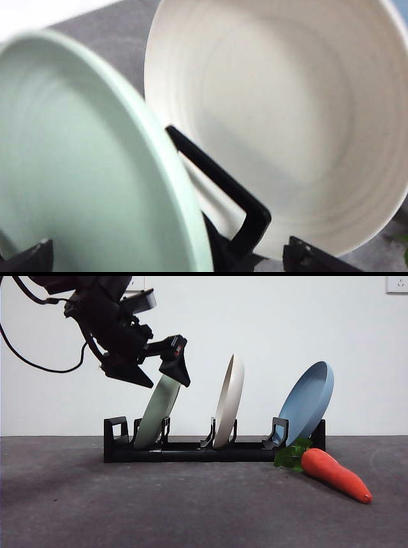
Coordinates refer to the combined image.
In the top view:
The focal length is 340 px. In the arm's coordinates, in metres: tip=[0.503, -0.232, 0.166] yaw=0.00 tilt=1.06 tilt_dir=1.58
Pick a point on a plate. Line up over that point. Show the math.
Plate: at (89, 217)
Spot straight below the gripper: (170, 249)
Gap right in the image ≈ -0.046 m
Gap up in the image ≈ 0.044 m
Image right, in the arm's axes = (cos(yaw), sin(yaw)) = (cos(0.00), sin(0.00)) = (1.000, 0.000)
Image up, in the arm's axes = (-sin(yaw), cos(yaw)) = (0.000, 1.000)
Move = gap right * image right + gap up * image up = -0.046 * (1.000, 0.000) + 0.044 * (0.000, 1.000) = (-0.046, 0.044) m
Target = tip + move = (0.503, -0.232) + (-0.046, 0.044) = (0.457, -0.188) m
Length of the move = sqrt((-0.046)^2 + 0.044^2) = 0.064 m
Lined up before the move (within 0.02 m)? 0.064 >= 0.02, so no
